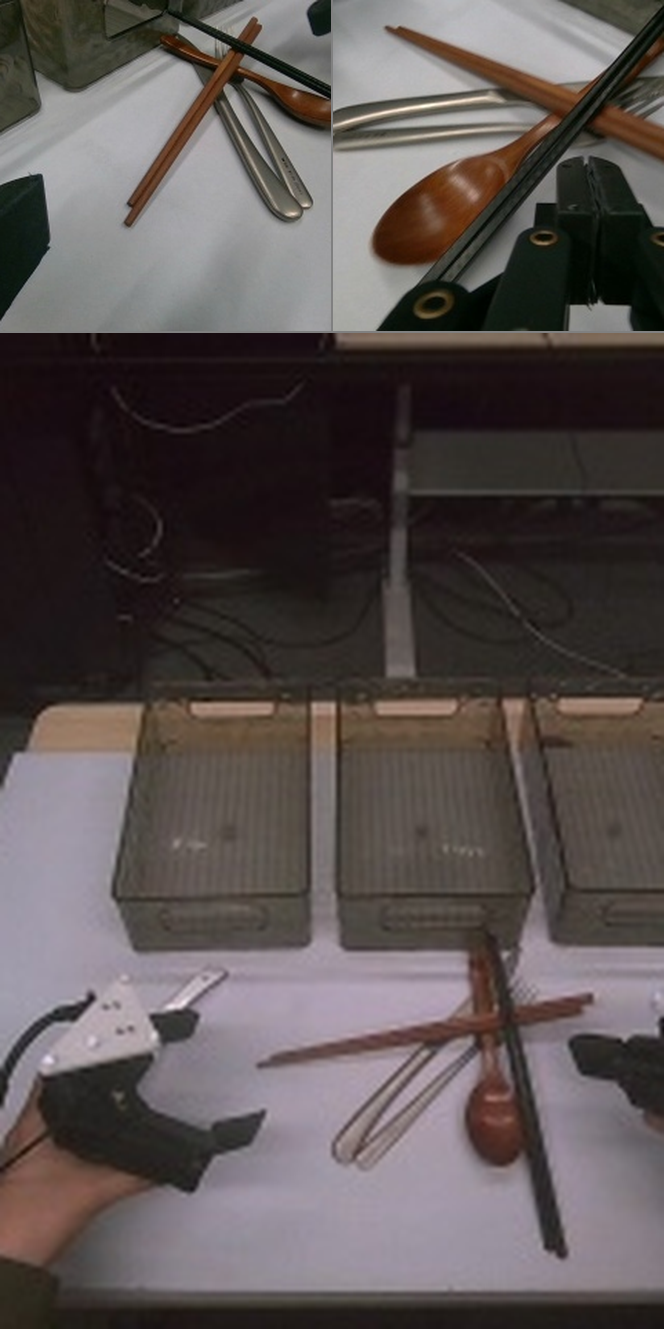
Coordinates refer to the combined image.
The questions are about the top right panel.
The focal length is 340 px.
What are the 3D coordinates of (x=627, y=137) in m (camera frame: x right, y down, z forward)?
(0.057, -0.012, 0.141)

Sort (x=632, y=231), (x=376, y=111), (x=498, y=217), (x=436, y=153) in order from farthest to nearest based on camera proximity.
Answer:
(x=376, y=111)
(x=436, y=153)
(x=498, y=217)
(x=632, y=231)

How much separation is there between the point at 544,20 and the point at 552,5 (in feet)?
0.061

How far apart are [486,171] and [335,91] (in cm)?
14.7

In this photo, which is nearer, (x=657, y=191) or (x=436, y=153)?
(x=657, y=191)

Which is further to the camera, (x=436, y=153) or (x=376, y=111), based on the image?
(x=376, y=111)

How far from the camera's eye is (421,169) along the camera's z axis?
0.189 meters

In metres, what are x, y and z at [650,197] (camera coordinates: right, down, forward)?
(0.069, 0.015, 0.143)

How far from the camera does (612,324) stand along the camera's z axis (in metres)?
0.122

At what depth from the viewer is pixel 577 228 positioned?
0.072 meters

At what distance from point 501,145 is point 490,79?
44 millimetres

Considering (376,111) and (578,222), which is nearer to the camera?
(578,222)

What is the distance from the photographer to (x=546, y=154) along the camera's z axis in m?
0.145

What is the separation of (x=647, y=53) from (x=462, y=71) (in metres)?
0.116

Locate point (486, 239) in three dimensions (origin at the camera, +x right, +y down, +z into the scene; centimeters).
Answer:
(-0.5, 3.0, 14.1)

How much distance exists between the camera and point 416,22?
0.271 metres

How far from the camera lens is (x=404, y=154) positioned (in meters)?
0.198

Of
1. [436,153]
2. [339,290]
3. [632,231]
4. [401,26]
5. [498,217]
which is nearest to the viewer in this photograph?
[632,231]

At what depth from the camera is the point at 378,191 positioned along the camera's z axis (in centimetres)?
18.9

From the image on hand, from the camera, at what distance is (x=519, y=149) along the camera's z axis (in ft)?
0.530

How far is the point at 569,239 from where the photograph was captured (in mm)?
66

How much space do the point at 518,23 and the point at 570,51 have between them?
0.170 ft
